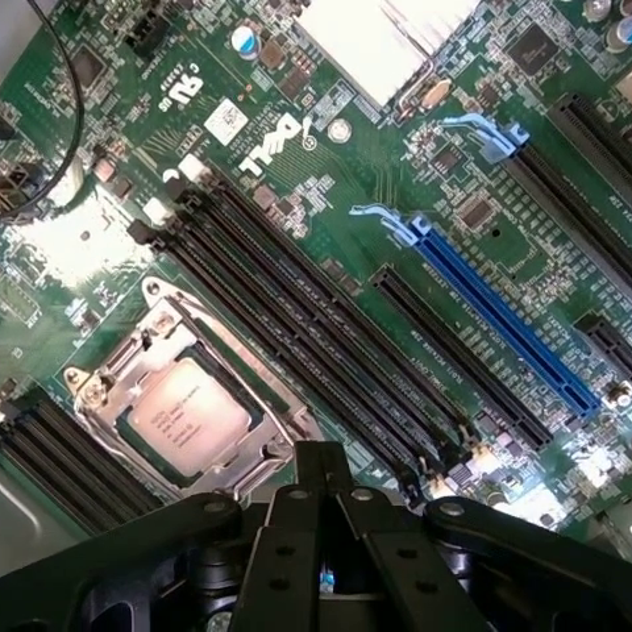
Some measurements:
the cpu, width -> 4.1 cm
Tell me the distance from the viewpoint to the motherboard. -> 19.2 cm
